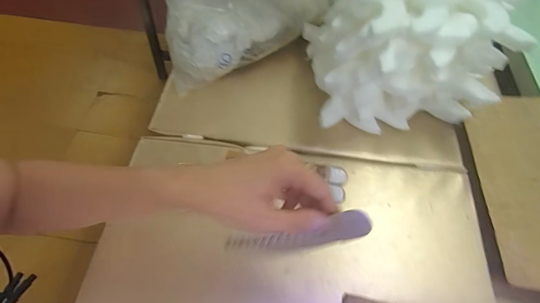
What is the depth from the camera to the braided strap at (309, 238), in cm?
33.0
